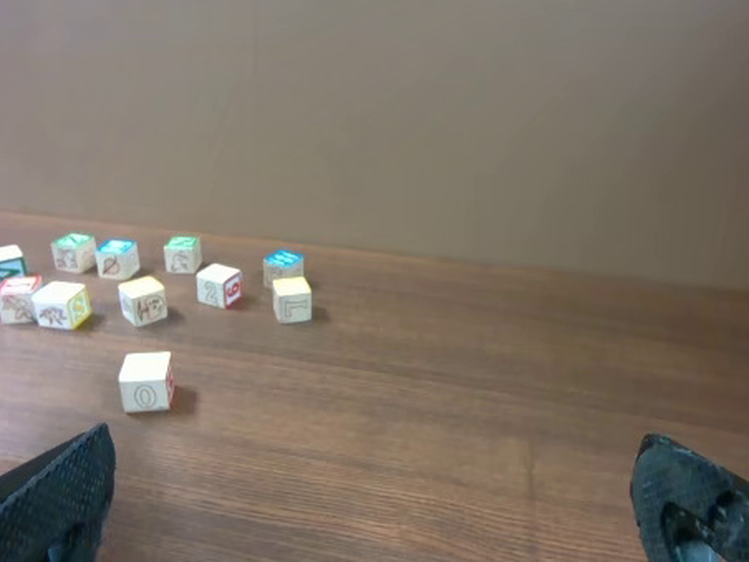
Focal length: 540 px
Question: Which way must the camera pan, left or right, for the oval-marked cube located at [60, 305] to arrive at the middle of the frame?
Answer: left

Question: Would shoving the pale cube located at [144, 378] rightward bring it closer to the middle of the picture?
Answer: yes

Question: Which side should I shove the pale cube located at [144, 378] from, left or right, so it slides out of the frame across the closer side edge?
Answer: right

